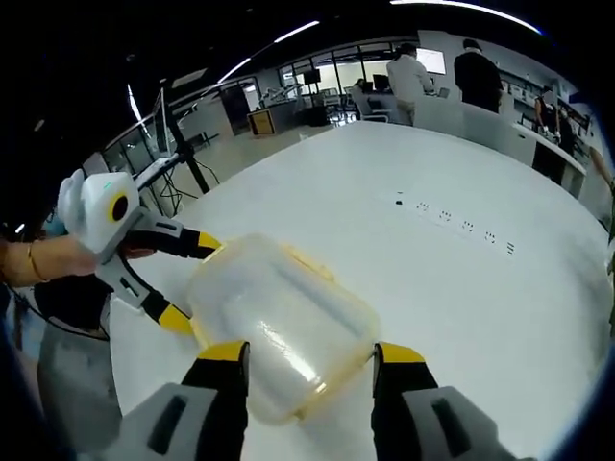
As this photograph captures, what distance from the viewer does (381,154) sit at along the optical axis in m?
0.482

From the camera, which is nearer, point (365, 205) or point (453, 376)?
point (453, 376)

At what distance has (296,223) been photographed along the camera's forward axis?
1.084ft

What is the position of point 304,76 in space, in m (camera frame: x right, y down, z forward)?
(-0.107, -3.638, 3.172)

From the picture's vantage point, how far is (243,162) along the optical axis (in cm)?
302.8

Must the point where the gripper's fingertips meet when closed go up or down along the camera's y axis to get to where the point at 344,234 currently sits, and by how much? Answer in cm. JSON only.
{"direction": "up", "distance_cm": 7.3}

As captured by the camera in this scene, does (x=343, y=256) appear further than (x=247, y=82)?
No

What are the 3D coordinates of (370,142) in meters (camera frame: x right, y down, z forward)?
(0.196, -0.335, 0.567)

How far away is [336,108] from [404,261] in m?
5.216

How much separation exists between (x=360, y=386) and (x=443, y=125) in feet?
2.996

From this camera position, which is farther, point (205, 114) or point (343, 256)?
point (205, 114)

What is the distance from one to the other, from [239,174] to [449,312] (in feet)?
2.080

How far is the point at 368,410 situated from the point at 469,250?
23.5 cm

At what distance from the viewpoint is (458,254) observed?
0.705ft

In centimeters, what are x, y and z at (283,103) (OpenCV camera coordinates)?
(-57.5, -328.3, 374.6)

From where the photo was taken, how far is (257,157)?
3027mm

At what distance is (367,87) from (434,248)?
4.613 meters

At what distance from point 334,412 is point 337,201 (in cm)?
31.7

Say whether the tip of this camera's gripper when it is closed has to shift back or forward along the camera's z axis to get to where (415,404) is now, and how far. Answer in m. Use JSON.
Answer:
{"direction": "back", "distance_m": 0.082}

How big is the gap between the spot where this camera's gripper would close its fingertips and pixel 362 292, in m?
0.100

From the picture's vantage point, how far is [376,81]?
3.080 m

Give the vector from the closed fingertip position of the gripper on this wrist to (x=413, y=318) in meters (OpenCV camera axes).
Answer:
(0.095, 0.018, 0.051)

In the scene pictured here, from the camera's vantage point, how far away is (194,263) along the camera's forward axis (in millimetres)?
318

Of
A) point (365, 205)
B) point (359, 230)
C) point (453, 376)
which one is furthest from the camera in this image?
point (365, 205)

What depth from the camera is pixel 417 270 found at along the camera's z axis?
0.712 feet

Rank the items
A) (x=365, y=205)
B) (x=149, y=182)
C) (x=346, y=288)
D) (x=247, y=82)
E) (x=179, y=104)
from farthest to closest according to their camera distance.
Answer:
1. (x=247, y=82)
2. (x=179, y=104)
3. (x=149, y=182)
4. (x=365, y=205)
5. (x=346, y=288)

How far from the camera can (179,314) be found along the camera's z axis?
149 mm
